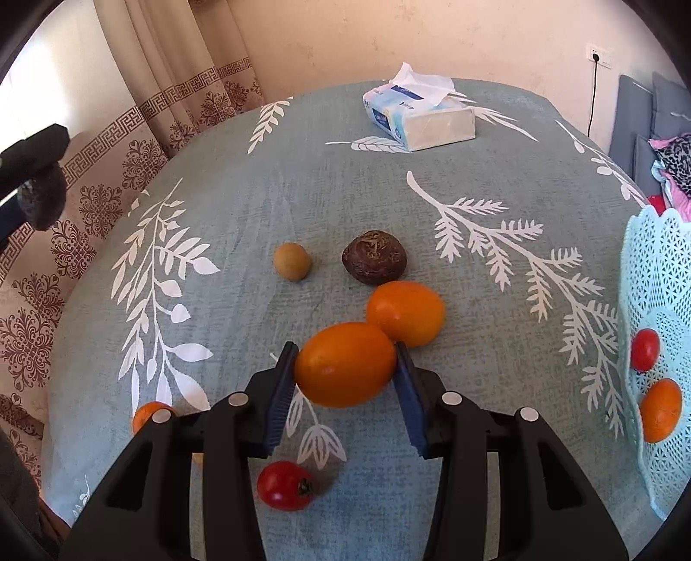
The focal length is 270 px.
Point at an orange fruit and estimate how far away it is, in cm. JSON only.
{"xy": [346, 363], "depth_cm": 10.0}
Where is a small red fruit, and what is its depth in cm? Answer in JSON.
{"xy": [284, 486], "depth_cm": 9.4}
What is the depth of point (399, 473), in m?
0.105
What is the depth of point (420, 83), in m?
0.240
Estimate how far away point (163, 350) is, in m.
0.179
